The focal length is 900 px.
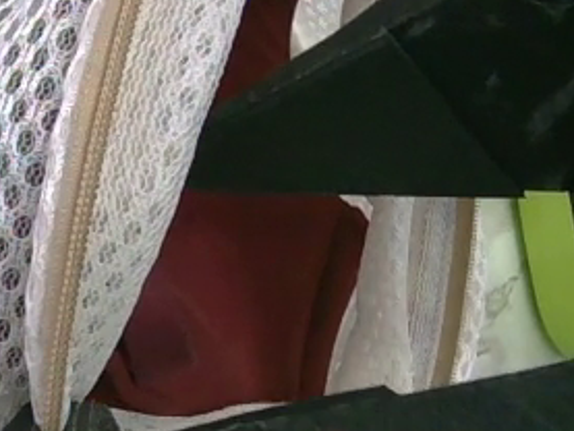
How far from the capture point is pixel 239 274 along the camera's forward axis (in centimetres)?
23.5

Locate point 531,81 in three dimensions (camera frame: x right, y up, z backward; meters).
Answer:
(0.039, 0.021, -0.161)

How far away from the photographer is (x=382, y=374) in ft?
0.725

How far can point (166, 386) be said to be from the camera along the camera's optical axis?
21.4 centimetres

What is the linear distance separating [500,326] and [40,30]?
32.2 cm

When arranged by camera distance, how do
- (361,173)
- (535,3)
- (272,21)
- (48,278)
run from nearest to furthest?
(48,278) → (535,3) → (361,173) → (272,21)

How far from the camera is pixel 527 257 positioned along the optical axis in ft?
1.430

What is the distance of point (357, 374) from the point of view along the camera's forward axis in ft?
0.743

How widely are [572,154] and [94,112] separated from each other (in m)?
0.095

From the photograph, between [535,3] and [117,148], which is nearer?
[117,148]

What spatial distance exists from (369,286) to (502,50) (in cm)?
8.6

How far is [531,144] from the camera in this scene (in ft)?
0.569

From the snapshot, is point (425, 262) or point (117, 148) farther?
point (425, 262)

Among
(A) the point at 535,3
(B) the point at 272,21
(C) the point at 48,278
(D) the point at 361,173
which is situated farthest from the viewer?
(B) the point at 272,21

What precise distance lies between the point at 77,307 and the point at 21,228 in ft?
0.051

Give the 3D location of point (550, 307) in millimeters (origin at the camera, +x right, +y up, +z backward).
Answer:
(114, -43, -429)

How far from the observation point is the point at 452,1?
147 mm

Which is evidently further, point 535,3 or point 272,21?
point 272,21

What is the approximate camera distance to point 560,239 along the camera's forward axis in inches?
16.21

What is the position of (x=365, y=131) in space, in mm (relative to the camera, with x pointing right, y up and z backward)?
(13, 14, -167)

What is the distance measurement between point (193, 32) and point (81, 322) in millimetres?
44

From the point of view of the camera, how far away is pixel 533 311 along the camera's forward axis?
43.9cm

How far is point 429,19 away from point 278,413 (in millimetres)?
66
